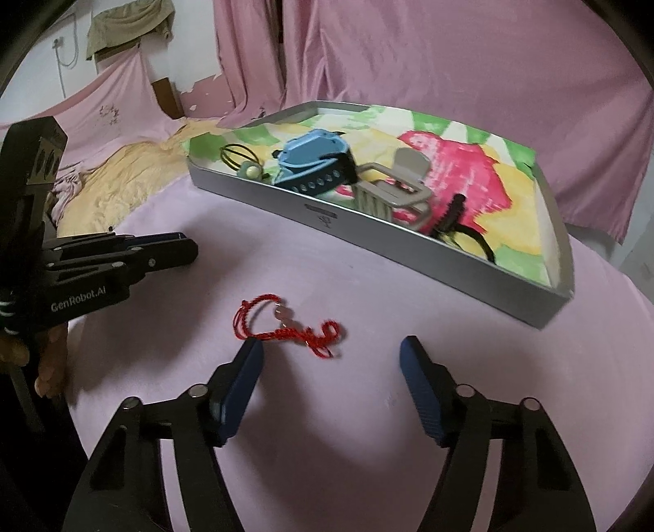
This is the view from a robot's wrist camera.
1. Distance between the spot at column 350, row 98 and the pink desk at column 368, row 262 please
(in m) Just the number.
0.886
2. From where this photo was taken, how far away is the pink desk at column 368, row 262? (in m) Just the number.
0.159
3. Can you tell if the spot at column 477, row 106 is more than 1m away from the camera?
no
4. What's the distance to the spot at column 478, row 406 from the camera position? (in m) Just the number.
0.062
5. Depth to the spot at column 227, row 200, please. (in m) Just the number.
0.212
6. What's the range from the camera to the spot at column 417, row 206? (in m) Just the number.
0.162
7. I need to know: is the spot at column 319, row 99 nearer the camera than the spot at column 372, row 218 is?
no
